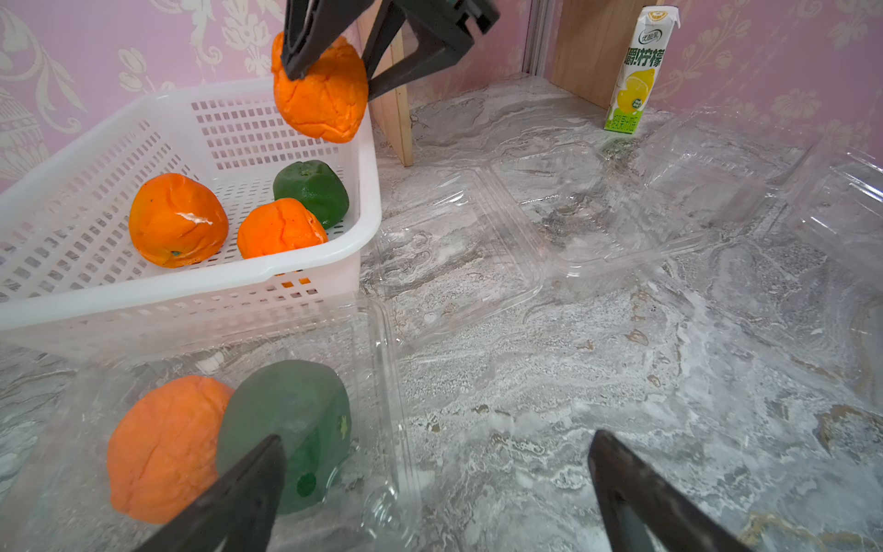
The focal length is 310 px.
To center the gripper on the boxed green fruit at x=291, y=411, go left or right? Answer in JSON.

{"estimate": "left"}

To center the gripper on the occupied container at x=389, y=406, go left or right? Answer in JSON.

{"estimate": "left"}

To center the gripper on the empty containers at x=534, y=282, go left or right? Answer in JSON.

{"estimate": "right"}

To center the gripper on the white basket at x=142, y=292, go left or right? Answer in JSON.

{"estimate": "left"}

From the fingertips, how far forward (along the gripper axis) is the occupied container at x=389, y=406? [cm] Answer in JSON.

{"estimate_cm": 9.2}

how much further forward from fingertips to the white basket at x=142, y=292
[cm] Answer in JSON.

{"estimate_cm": 7.1}

